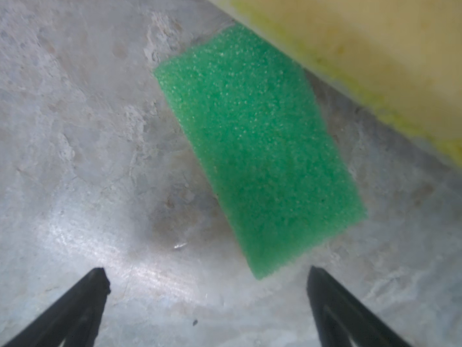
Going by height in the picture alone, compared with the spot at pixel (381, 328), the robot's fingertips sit higher.
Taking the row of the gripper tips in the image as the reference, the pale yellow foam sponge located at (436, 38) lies above it.
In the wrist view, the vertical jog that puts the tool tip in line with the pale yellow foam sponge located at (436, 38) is 0.087 metres up.
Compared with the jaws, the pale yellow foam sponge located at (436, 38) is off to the right.
